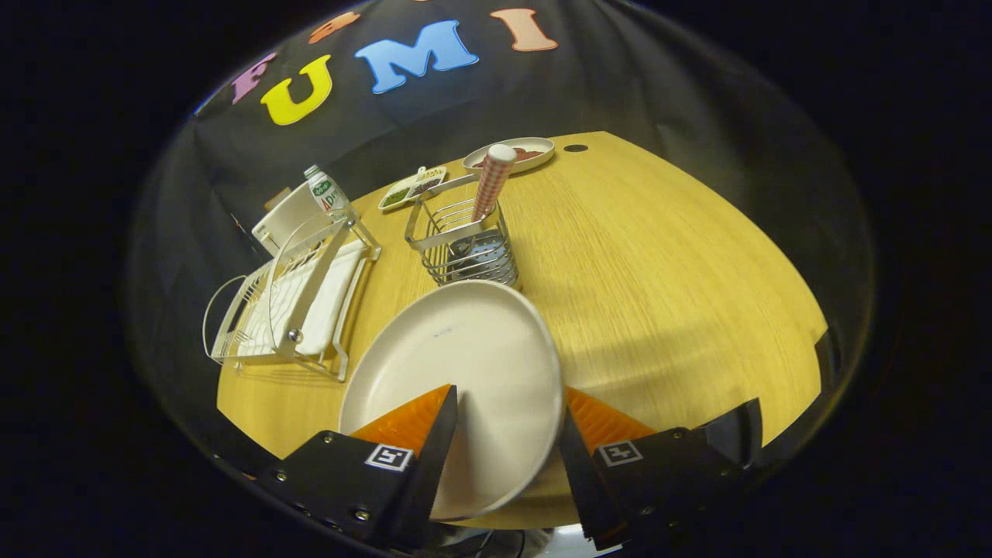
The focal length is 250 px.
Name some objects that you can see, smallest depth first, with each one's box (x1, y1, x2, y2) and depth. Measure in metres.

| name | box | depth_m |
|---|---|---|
| red patterned utensil handle | [472, 144, 518, 221] | 0.112 |
| white bottle | [305, 165, 354, 213] | 0.409 |
| white plate | [462, 137, 555, 174] | 0.468 |

